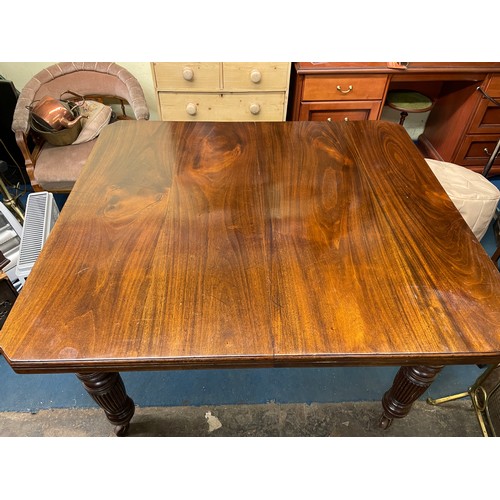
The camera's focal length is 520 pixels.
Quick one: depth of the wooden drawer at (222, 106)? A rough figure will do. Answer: 11 feet
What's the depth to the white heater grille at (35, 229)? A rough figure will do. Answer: 9 feet
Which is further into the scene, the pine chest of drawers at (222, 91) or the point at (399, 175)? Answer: the pine chest of drawers at (222, 91)
